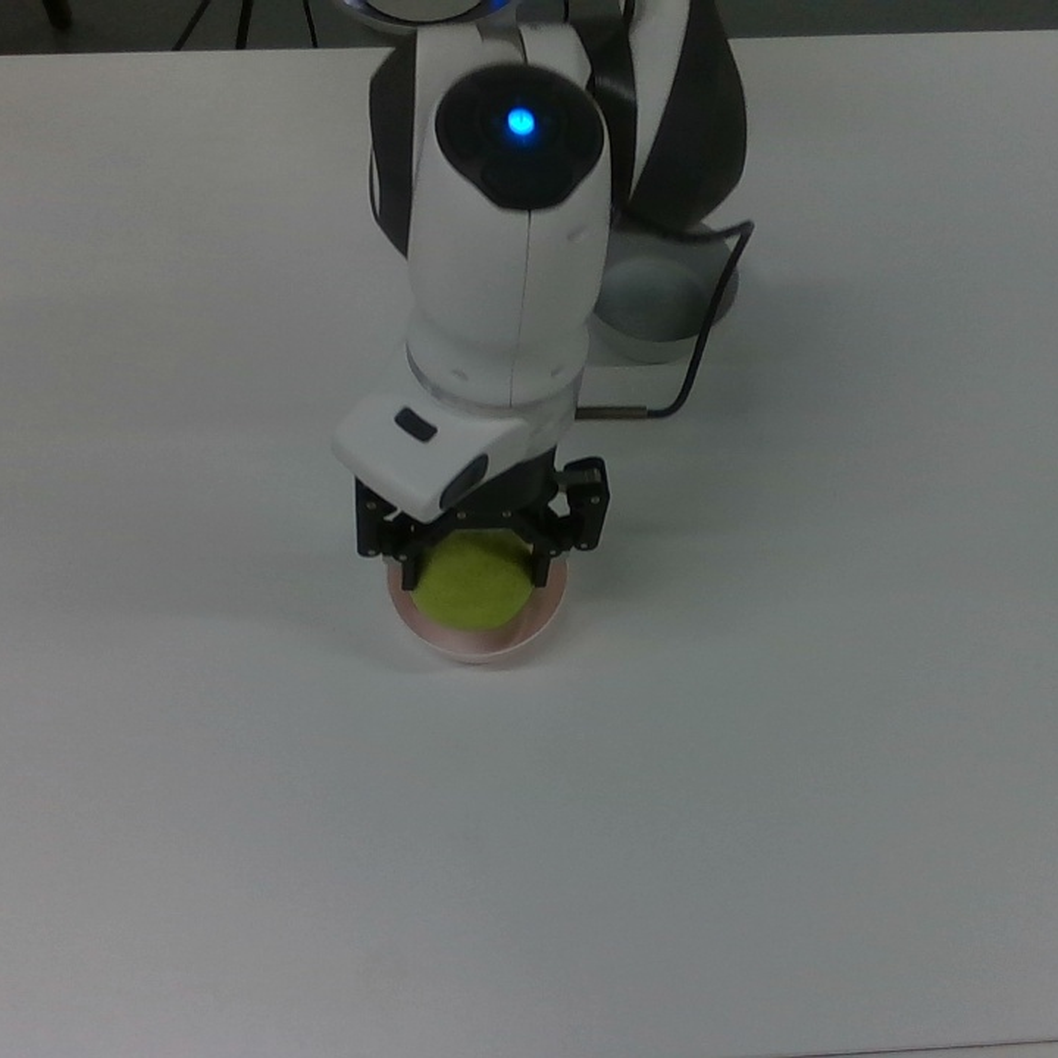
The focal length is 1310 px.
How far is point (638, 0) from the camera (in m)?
0.62
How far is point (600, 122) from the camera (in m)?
0.53
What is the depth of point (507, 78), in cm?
52.8
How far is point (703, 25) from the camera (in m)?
0.61
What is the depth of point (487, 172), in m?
0.51
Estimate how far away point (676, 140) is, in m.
0.60
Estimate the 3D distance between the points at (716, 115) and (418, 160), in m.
0.15
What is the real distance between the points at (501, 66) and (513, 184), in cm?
5.7
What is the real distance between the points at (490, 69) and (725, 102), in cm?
12.7
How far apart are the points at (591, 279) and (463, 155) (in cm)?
8.0
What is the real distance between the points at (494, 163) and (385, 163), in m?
0.09
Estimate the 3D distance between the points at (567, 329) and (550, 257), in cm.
5.0
